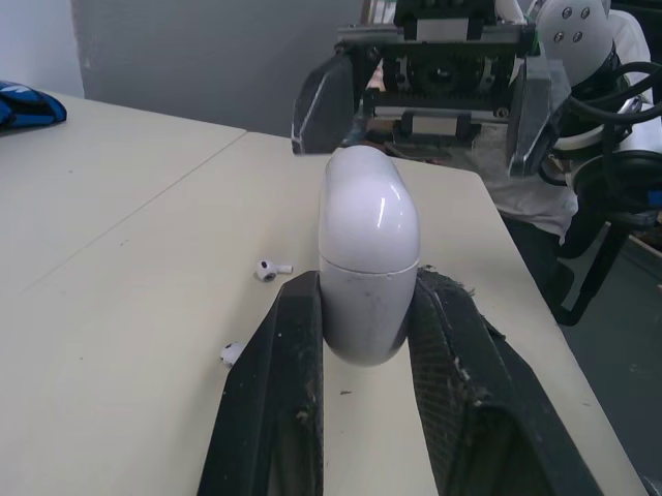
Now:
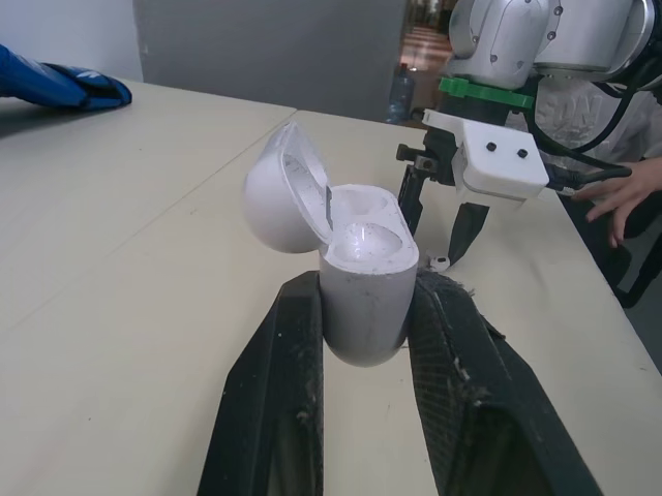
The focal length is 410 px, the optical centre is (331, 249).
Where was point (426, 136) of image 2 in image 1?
moved
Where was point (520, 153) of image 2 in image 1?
moved
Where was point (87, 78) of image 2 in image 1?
[13, 92]
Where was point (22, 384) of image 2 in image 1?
out of view
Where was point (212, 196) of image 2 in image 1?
[148, 225]
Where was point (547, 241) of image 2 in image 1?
[494, 269]
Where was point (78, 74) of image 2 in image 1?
[2, 89]
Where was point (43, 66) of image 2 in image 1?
out of view
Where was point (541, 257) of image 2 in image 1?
[488, 287]
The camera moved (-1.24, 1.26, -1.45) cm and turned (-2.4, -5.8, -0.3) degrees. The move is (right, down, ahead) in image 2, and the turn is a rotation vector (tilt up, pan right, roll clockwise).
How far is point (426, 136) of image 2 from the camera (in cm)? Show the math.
Match in image 1: it moved, so can't triangulate
Depth ≈ 29.4 cm
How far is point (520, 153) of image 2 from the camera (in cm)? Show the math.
Match in image 1: it moved, so can't triangulate
Depth ≈ 23.9 cm
